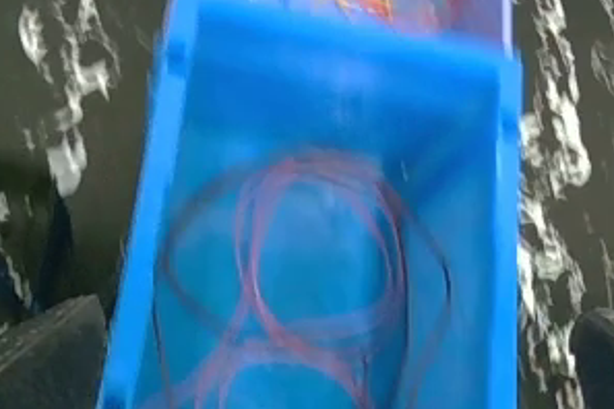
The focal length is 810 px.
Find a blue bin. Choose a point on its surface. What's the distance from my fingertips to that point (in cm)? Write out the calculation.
Where the fingertips would meet: pixel (344, 327), depth ≈ 14.9 cm
Blue bin: pixel (257, 81), depth ≈ 37.3 cm
Ahead = object depth - fingertip depth = 37.3 - 14.9 = 22.4 cm
Right of the fingertips ≈ -4.3 cm
Down from the fingertips ≈ -8.4 cm
Distance = √(ahead² + right² + down²) = √(22.4² + (-4.3)² + (-8.4)²) = 24.3 cm
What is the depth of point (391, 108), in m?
0.385
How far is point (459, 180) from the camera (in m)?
0.374
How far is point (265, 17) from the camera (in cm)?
33.2
